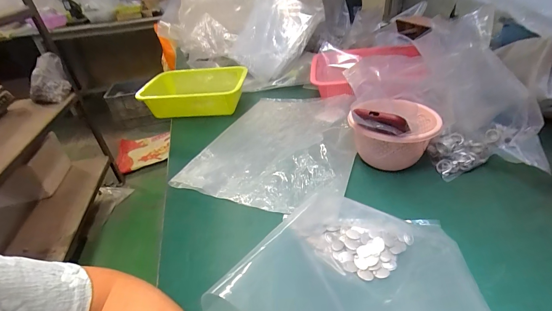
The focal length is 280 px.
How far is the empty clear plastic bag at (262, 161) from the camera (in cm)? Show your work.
Endpoints: (168, 181), (350, 174)
Actual size ≈ 37.6 cm
Size in pixels = √((350 - 168)² + (181 - 174)²) = 182 px
Depth = focal length · actual size / size in pixels = 280 · 37.6 / 182 = 57.8 cm
